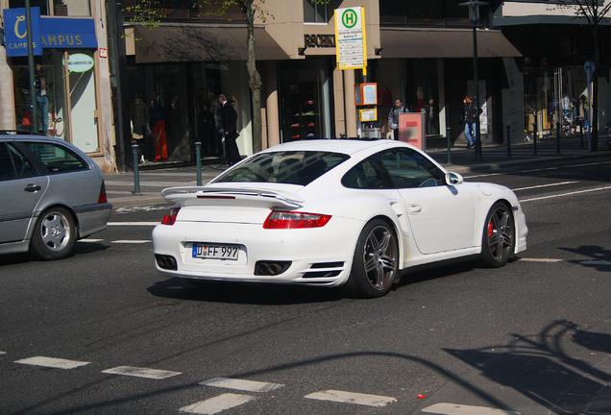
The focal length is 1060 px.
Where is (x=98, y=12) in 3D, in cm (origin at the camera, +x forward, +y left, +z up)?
(2931, 573, 541)

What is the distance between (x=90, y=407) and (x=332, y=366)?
1.66 metres

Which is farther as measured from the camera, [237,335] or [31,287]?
[31,287]

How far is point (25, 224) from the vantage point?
12727 mm

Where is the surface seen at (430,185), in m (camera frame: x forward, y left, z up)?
(10.48, -1.24, 0.21)

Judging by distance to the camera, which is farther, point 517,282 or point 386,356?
point 517,282

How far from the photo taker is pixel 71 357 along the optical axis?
24.8 ft

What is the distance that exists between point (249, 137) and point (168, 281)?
24159mm

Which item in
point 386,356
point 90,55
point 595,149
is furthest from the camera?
point 595,149

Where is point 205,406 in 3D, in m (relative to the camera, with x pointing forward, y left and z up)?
(6.15, 0.58, -1.16)

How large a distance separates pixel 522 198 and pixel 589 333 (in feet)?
38.4

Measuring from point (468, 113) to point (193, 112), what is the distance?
1026 centimetres

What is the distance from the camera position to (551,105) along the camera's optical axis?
4647 cm

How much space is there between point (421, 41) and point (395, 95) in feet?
7.75

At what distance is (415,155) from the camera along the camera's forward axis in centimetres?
1073

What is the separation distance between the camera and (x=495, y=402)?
609cm

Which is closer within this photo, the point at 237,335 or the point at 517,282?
the point at 237,335

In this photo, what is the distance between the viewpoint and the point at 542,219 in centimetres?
1574

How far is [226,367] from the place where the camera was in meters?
7.13

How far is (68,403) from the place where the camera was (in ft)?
20.8

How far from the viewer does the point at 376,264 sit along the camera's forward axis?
9.44m

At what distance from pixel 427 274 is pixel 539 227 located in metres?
4.32

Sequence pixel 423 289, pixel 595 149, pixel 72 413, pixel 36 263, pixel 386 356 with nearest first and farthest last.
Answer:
pixel 72 413 → pixel 386 356 → pixel 423 289 → pixel 36 263 → pixel 595 149
